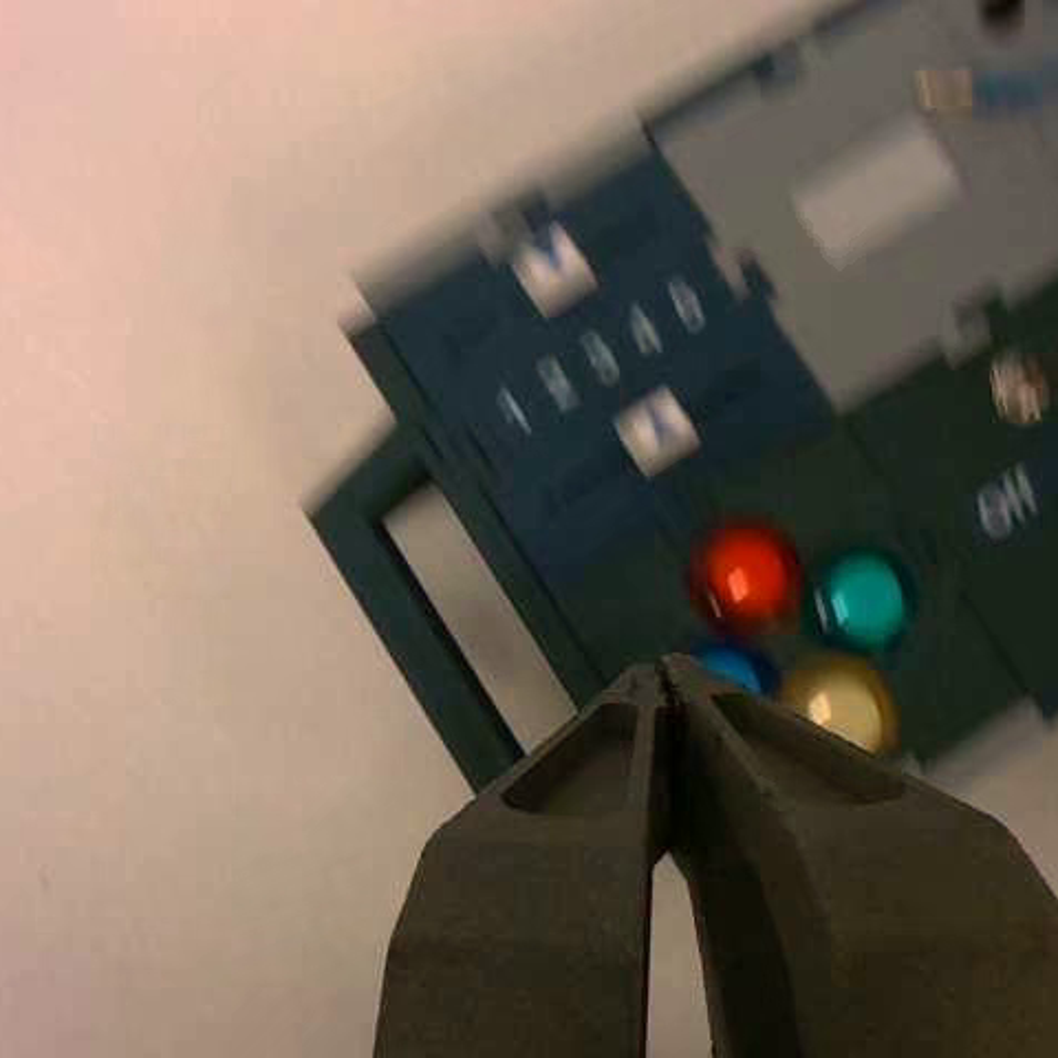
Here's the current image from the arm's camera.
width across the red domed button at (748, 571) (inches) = 1
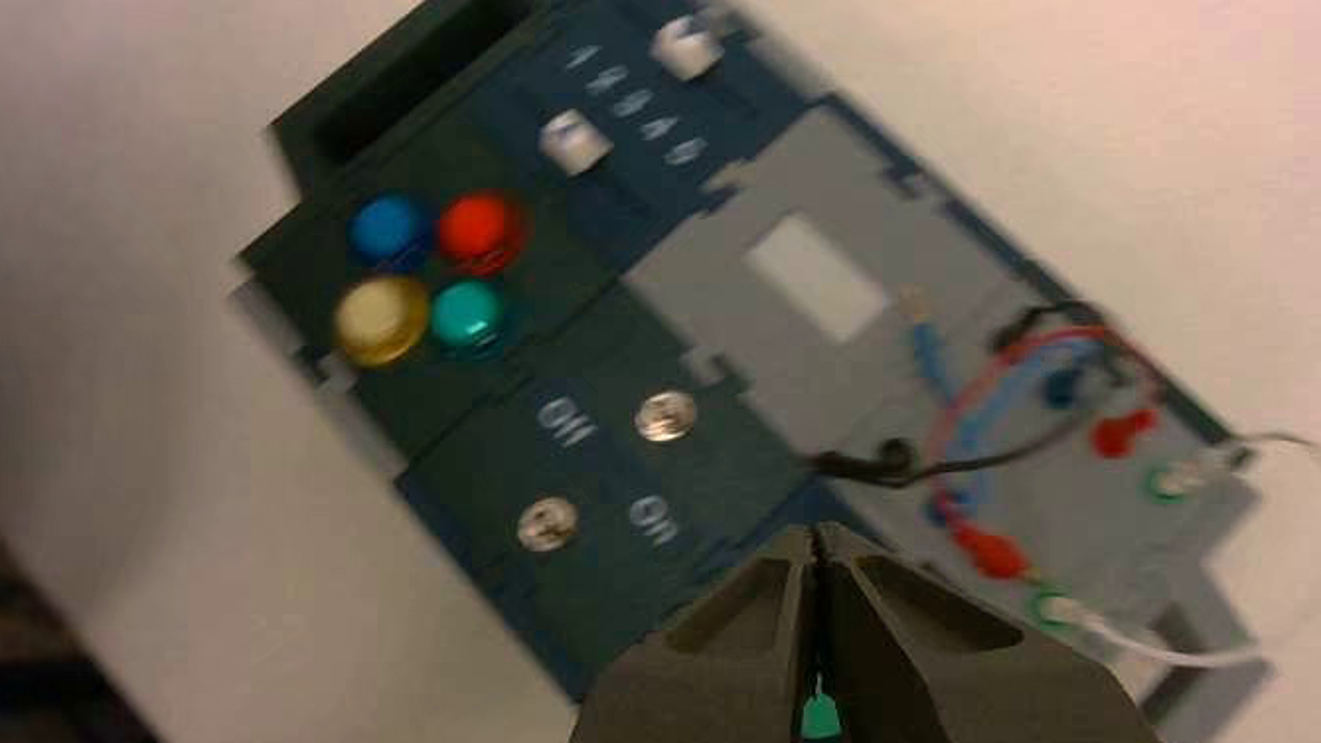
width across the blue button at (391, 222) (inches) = 1
